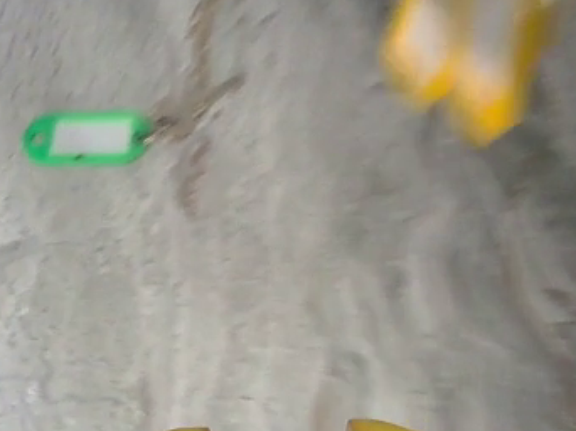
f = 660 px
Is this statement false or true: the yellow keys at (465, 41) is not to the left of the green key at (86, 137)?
True.
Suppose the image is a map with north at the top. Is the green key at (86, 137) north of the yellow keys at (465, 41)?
No.
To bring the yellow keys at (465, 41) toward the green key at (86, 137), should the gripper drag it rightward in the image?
No.
